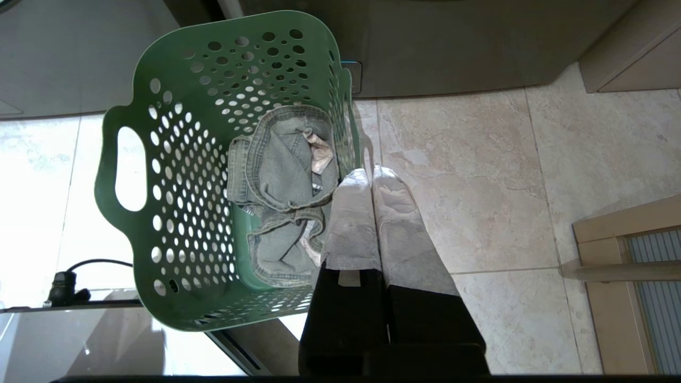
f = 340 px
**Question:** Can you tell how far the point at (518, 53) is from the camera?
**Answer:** about 61.4 centimeters

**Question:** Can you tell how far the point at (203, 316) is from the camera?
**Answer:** about 43.0 centimeters

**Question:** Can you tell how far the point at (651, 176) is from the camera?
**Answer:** about 69.7 centimeters

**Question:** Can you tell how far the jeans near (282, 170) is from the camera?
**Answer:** about 67.6 centimeters

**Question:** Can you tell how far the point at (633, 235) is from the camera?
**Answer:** about 54.2 centimeters

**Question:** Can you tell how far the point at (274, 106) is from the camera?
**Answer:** about 65.9 centimeters

